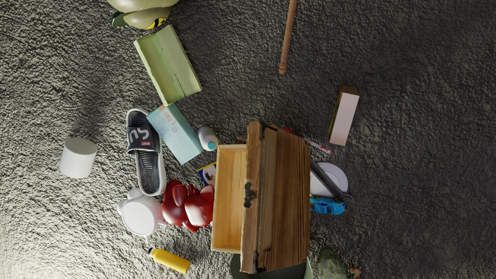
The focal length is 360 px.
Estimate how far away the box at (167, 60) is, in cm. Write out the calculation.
Edge pixels: (151, 34), (182, 98)
Physical size: about 18.5 cm
Apparent size = sqrt((182 - 151)^2 + (98 - 34)^2) = 71 px
Distance = focal length * physical size / apparent size = 360 * 18.5 / 71 = 93.8 cm
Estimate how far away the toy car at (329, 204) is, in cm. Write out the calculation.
Edge pixels: (310, 203), (345, 208)
Physical size: about 9.9 cm
Apparent size = sqrt((345 - 310)^2 + (208 - 203)^2) = 35 px
Distance = focal length * physical size / apparent size = 360 * 9.9 / 35 = 101.8 cm
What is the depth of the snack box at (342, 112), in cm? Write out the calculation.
Edge pixels: (351, 87), (335, 144)
Physical size: about 14.6 cm
Apparent size = sqrt((351 - 335)^2 + (144 - 87)^2) = 59 px
Distance = focal length * physical size / apparent size = 360 * 14.6 / 59 = 89.1 cm
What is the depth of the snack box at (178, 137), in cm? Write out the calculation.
Edge pixels: (158, 107), (195, 157)
Physical size: about 17.6 cm
Apparent size = sqrt((195 - 158)^2 + (157 - 107)^2) = 62 px
Distance = focal length * physical size / apparent size = 360 * 17.6 / 62 = 102.2 cm
